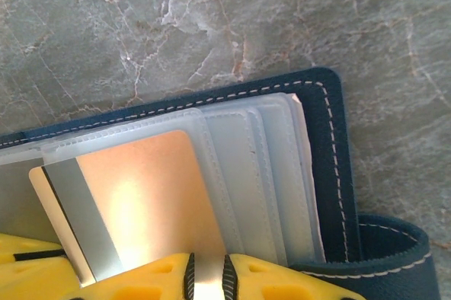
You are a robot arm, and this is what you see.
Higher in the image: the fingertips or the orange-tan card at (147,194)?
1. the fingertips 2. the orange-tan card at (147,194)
2
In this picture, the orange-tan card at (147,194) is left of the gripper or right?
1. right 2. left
2
